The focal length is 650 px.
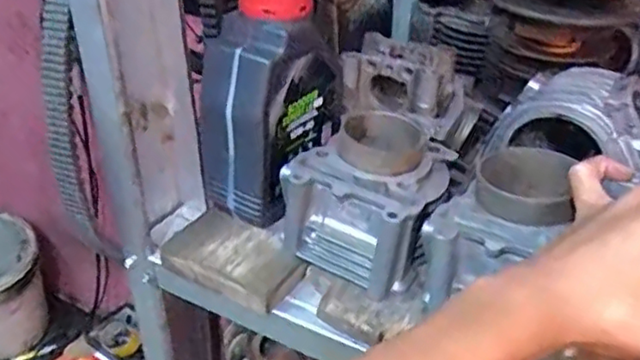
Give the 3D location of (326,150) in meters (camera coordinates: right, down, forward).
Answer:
(0.004, -0.022, 0.483)

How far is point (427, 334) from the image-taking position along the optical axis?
330 mm

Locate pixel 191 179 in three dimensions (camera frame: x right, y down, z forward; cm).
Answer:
(-11.7, -0.1, 58.3)

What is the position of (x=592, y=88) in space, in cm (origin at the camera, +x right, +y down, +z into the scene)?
(21.3, -7.1, 51.4)

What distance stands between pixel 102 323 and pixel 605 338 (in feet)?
5.041

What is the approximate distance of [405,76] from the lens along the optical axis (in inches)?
23.09

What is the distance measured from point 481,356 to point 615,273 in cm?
8.0

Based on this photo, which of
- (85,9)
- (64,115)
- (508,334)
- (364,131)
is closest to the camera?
(508,334)

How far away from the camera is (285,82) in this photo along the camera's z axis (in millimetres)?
468

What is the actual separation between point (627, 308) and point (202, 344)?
45.2 centimetres

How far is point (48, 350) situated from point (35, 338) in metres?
0.051

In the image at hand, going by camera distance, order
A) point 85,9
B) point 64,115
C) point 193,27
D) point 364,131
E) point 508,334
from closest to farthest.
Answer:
point 508,334 < point 85,9 < point 64,115 < point 364,131 < point 193,27

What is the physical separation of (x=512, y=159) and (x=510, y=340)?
185 mm

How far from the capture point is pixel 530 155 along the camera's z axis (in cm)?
46.9

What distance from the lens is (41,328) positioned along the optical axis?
5.762ft

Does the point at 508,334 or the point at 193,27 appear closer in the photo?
the point at 508,334

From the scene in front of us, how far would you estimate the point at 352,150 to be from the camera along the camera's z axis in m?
0.475

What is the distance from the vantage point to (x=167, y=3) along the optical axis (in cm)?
50.4

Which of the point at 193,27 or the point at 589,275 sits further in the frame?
the point at 193,27

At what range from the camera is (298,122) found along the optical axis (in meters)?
0.506

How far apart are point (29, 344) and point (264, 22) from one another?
1.598m

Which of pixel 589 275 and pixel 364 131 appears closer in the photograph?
pixel 589 275

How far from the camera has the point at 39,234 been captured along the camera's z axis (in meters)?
1.615
